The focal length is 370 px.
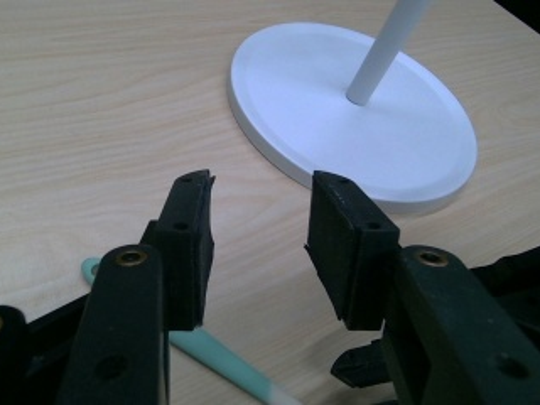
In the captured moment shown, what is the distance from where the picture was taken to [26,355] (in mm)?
56

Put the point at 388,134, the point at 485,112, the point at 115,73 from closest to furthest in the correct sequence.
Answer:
the point at 115,73 < the point at 388,134 < the point at 485,112

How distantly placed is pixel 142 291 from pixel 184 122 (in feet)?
0.677

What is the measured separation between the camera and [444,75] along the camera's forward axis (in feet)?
1.289

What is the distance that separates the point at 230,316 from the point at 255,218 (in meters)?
0.063

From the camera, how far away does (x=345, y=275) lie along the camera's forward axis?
0.283ft

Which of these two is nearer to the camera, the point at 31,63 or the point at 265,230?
the point at 265,230

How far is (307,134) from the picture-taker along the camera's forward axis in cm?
26.5

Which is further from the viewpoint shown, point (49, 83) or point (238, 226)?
point (49, 83)

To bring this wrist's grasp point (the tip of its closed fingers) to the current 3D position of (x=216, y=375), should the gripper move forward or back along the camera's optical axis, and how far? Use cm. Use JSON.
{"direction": "forward", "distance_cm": 5.6}

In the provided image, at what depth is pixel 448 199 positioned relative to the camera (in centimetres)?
27.6

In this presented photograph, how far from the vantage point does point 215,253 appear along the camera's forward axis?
0.665 ft

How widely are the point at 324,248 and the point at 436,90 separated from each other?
30.4 cm

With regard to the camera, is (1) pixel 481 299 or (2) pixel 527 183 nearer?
(1) pixel 481 299

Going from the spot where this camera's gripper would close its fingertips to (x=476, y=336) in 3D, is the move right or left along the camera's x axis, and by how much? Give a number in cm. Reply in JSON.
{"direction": "right", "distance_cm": 3.1}

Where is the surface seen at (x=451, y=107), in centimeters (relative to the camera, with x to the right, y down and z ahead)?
(15.9, -8.4, 33.7)

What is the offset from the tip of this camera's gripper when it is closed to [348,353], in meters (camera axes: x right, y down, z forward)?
(0.035, 0.066, 0.055)

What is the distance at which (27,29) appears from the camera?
0.262 metres

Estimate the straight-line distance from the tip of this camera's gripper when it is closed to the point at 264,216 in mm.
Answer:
115

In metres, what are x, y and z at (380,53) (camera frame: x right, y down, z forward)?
(0.078, -0.107, 0.269)

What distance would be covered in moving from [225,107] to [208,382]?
7.40 inches

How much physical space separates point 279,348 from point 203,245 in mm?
118

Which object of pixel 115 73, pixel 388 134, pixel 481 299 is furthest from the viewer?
pixel 388 134

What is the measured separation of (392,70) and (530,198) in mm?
158

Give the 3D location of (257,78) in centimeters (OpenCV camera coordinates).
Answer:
(-1.0, -9.7, 28.5)

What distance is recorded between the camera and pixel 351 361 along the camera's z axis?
163 mm

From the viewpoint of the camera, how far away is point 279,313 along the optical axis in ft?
0.638
